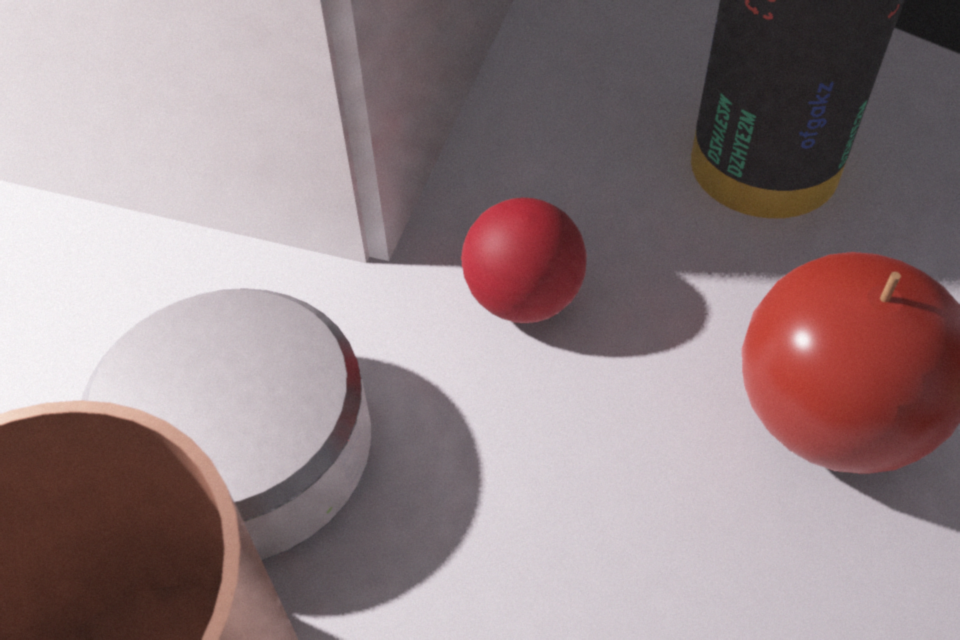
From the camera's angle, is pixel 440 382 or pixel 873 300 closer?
pixel 873 300

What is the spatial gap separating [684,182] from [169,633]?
0.247 meters

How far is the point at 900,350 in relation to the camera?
0.279 m

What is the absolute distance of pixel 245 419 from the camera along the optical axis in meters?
0.299

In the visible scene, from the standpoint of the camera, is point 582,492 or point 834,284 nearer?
point 834,284

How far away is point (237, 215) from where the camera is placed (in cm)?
38.1

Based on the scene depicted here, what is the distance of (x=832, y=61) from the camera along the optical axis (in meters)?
0.330

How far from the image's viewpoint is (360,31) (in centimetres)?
30.3

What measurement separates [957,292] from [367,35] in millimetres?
225

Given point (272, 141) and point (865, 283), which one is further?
point (272, 141)

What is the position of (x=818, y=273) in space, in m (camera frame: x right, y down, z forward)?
(0.099, -0.014, 0.299)

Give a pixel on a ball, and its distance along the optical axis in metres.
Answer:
[524,260], 0.330 metres

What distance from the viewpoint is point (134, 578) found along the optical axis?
29.3 cm

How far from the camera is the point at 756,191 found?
0.380 meters

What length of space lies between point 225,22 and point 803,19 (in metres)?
0.178

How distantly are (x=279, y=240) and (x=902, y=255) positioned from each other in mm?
231

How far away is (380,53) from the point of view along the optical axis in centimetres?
32.3

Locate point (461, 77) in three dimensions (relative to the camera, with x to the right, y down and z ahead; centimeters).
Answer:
(-0.8, -9.9, 42.0)
